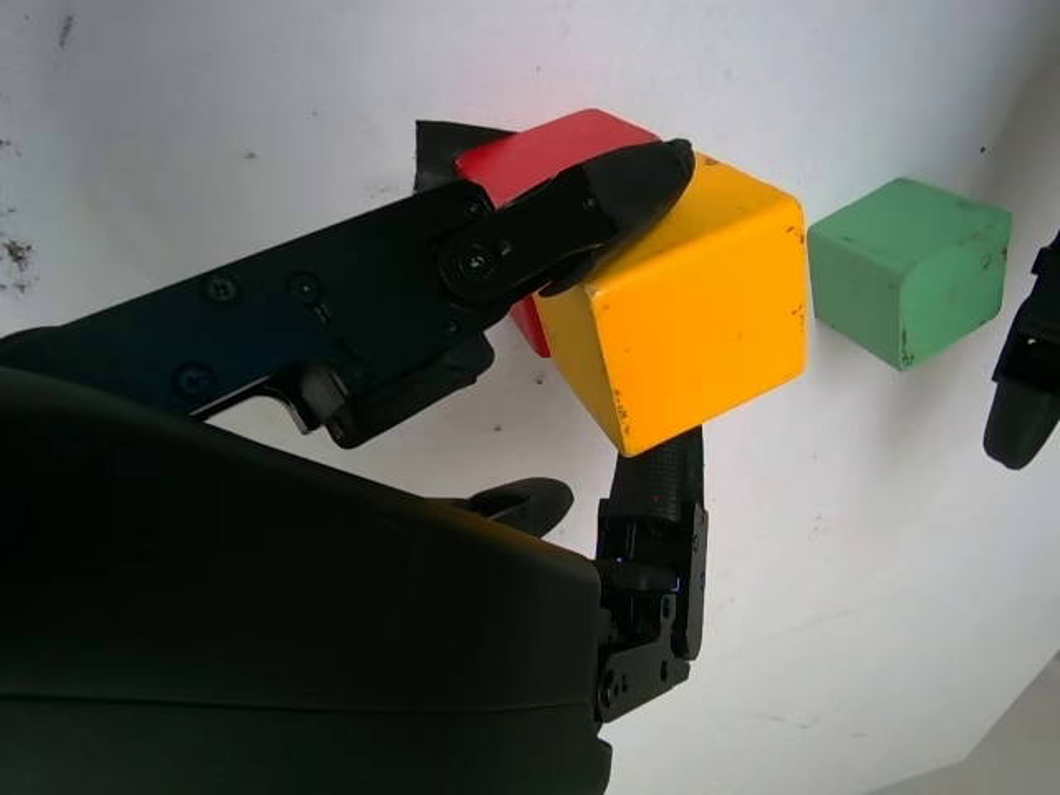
Input: If I crop a thin strip at a time from the left side, which of the green block @ 906,264 or the red block @ 517,161 stays in the picture longer?
[A] the red block [B] the green block
Output: B
Input: Moving the red block @ 517,161 only sideways to close the gap with the green block @ 906,264, does it go left or right?
[A] right [B] left
Output: A
Input: If you spun the picture half a turn, which of the red block @ 517,161 or the yellow block @ 686,327 would sit higher in the frame?
[A] the red block [B] the yellow block
Output: B
Input: Starting a slow upward pan at the bottom of the picture, which would a viewer see before the other: the red block @ 517,161 or the yellow block @ 686,327?
[A] the red block [B] the yellow block
Output: B
Input: If a radar at the camera scanned the scene, which of the yellow block @ 686,327 or the green block @ 906,264 would give the longer echo delay?
[A] the green block [B] the yellow block
Output: A
